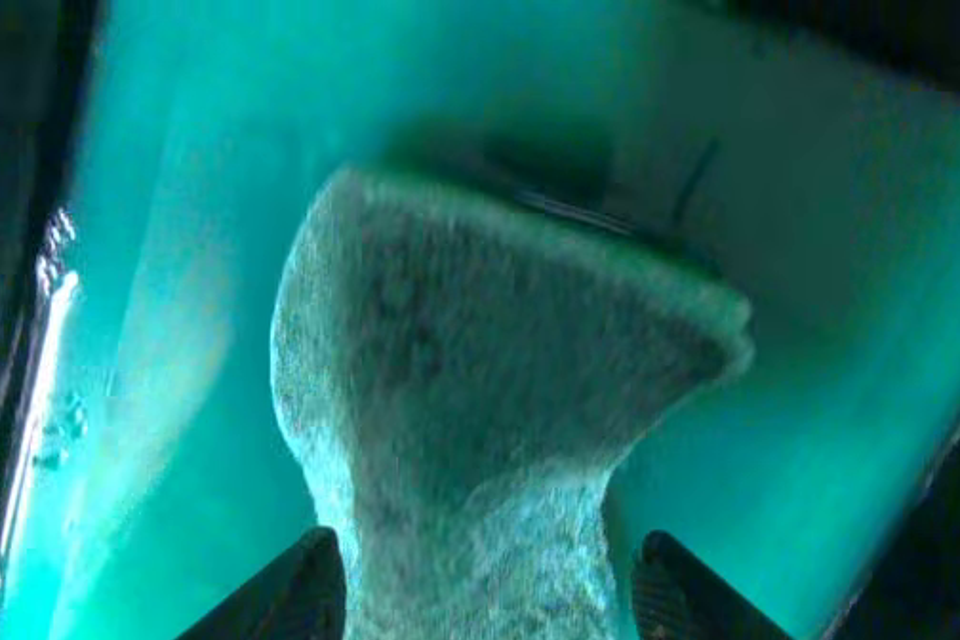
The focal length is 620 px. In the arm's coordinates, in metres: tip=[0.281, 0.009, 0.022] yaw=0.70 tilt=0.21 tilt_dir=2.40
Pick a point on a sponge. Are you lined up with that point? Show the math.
Sponge: at (503, 362)
Spot straight below the gripper: (483, 542)
Offset right in the picture ≈ 0.003 m
Offset up in the picture ≈ 0.030 m
Picture right, in the arm's axes = (cos(yaw), sin(yaw)) = (cos(0.70), sin(0.70)) = (0.765, 0.644)
Picture up, in the arm's axes = (-sin(yaw), cos(yaw)) = (-0.644, 0.765)
Move = offset right * picture right + offset up * picture up = 0.003 * (0.765, 0.644) + 0.030 * (-0.644, 0.765) = (-0.017, 0.025) m
Goal = tip + move = (0.281, 0.009) + (-0.017, 0.025) = (0.264, 0.034) m
Distance to move = sqrt((-0.017)^2 + 0.025^2) = 0.030 m
Lined up (within 0.02 m)? 0.030 >= 0.02, so no
